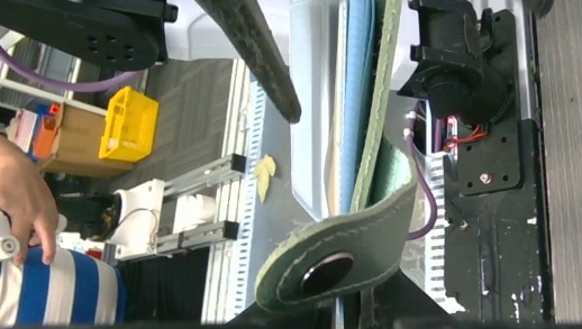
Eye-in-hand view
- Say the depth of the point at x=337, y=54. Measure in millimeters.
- The point at x=337, y=54 lies at roughly 118 mm from the camera.
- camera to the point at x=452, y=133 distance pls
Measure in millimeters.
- The point at x=452, y=133 appears at a camera distance of 511 mm.
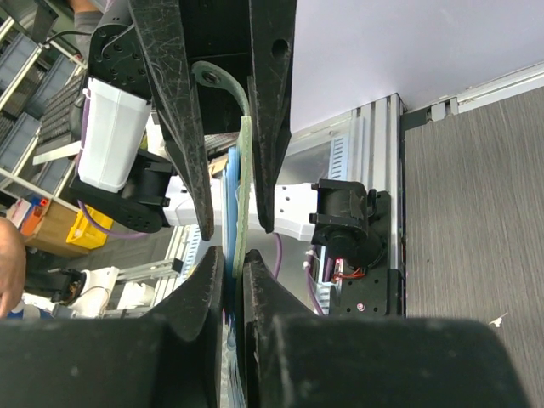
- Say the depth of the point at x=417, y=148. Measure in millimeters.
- The point at x=417, y=148 lies at roughly 607 mm from the camera.
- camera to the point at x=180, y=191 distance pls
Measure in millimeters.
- The point at x=180, y=191 appears at a camera distance of 464 mm.
